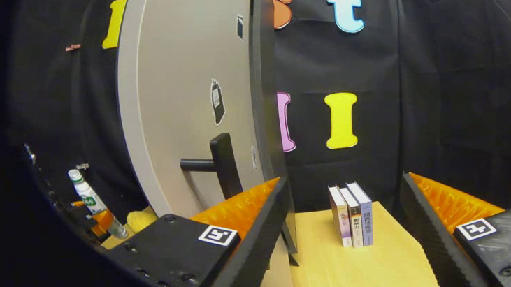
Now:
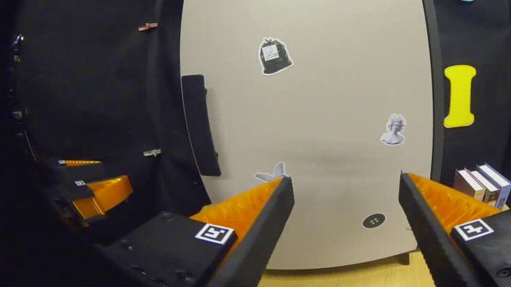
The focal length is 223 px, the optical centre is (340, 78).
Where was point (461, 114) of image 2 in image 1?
[344, 136]
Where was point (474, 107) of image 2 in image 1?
[356, 130]
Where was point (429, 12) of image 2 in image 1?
[254, 64]
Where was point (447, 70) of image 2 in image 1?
[327, 98]
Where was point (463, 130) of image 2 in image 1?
[346, 151]
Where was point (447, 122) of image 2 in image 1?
[330, 144]
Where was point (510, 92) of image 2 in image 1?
[395, 115]
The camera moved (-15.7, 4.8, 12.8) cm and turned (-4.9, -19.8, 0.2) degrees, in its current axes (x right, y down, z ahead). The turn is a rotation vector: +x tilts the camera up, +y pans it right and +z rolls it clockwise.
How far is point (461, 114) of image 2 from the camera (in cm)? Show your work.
Same point in image 1: (344, 136)
Lens distortion: too large to triangulate
Depth ≈ 84.6 cm
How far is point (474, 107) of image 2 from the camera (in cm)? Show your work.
Same point in image 1: (356, 130)
Lens distortion: too large to triangulate
Depth ≈ 83.9 cm
